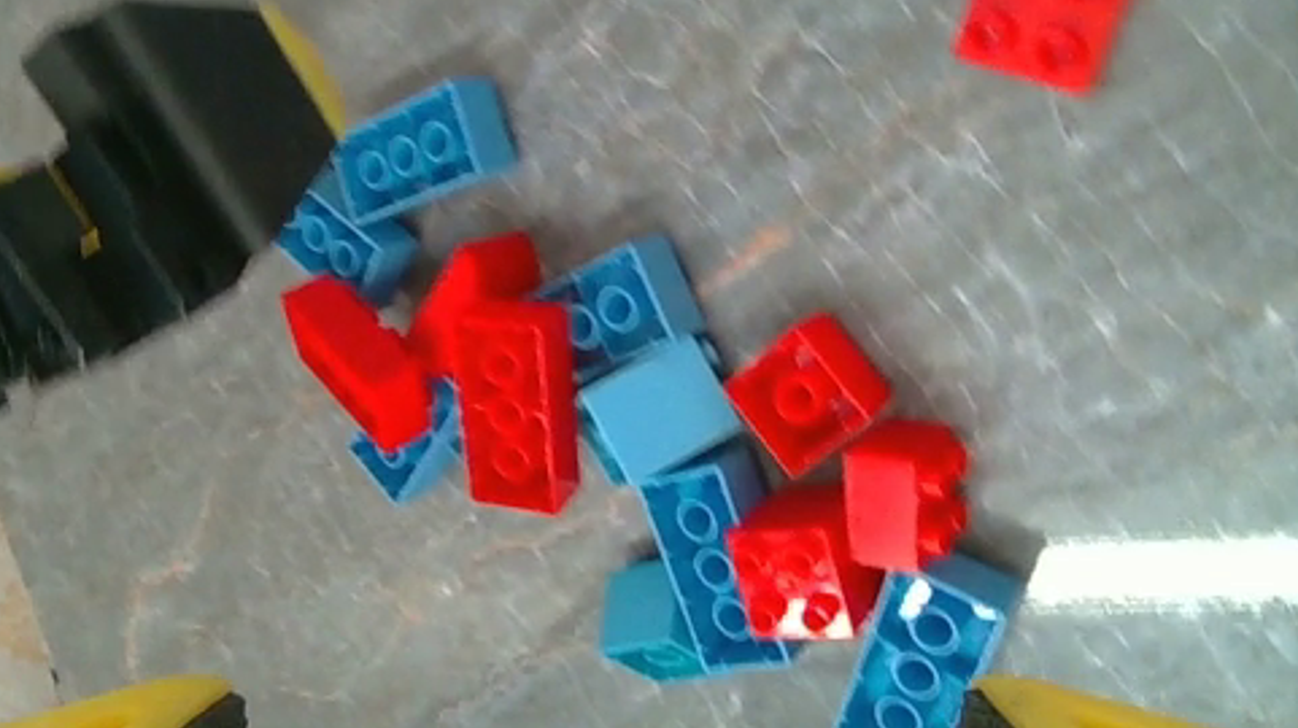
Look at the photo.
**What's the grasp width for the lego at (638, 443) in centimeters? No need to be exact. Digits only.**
4

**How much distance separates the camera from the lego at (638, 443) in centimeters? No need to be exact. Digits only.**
31

